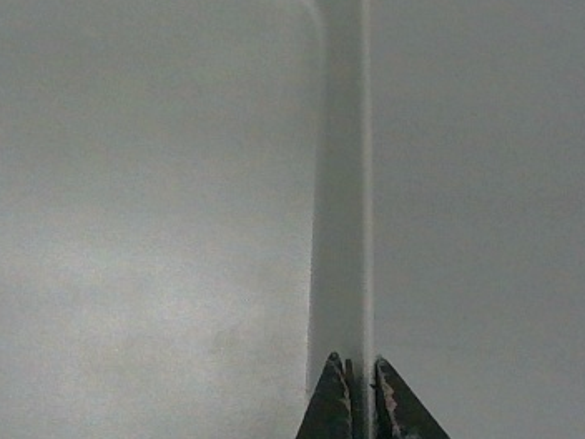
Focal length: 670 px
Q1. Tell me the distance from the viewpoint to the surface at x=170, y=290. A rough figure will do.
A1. 12 cm

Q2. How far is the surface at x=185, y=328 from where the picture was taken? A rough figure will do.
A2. 11 cm

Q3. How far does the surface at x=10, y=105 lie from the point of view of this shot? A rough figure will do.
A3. 14 cm

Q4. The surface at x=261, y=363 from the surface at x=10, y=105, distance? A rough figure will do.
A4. 8 cm

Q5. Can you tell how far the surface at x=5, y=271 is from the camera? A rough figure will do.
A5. 12 cm

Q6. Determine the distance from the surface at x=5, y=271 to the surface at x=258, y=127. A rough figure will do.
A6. 5 cm

